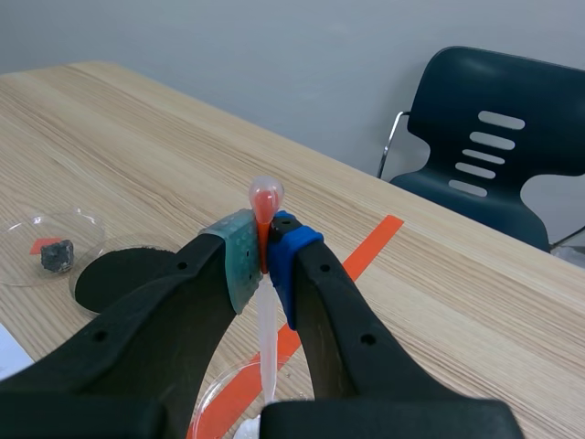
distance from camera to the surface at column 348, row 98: 95.5 centimeters
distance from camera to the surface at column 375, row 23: 83.8 centimeters
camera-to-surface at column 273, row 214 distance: 11.9 centimeters
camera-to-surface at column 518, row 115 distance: 81.7 centimeters
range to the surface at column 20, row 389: 5.2 centimeters
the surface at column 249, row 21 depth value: 87.0 centimeters
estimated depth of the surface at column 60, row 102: 53.9 centimeters
